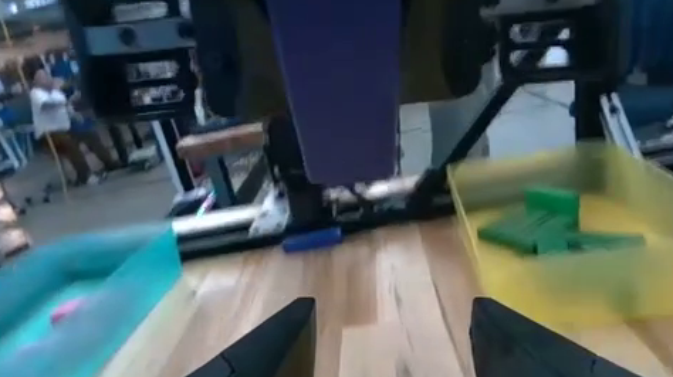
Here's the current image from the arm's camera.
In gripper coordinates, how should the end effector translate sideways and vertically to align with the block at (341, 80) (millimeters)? left: 13, up: 54
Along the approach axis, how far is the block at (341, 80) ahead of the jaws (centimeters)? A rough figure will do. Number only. 1
